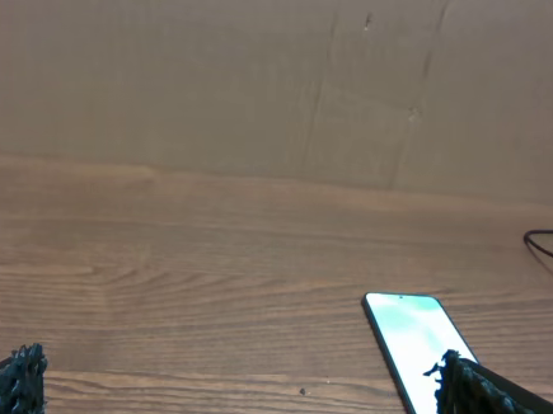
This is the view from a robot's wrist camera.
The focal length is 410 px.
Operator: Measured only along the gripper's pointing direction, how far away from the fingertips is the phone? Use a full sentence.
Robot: In the gripper's forward direction, the gap from the tips to the phone measures 21.8 centimetres.
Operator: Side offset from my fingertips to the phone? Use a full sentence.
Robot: The TCP must translate sideways to align with the phone, by 14.8 centimetres right.
